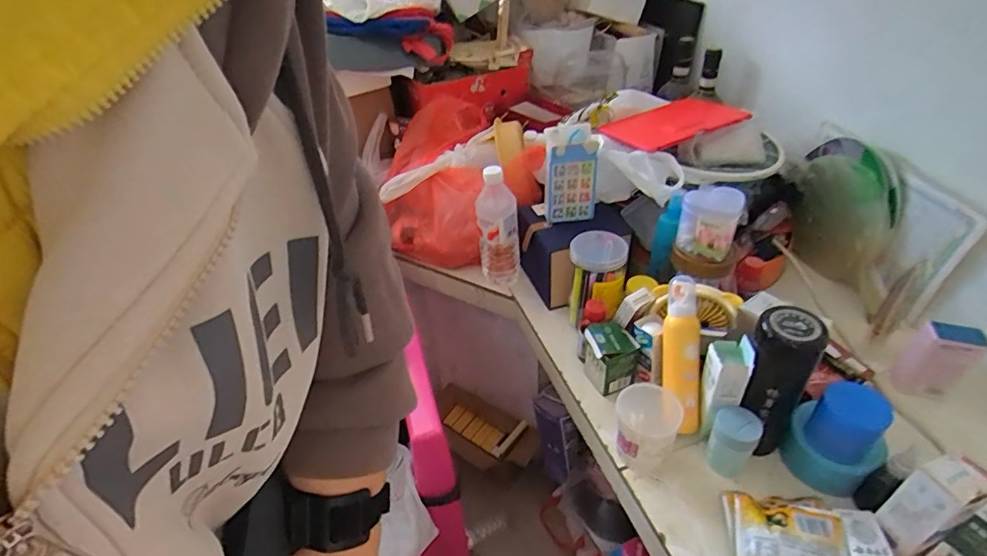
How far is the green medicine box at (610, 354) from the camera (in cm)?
70.9
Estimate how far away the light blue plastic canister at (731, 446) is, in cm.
59.3
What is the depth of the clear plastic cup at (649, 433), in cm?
62.5
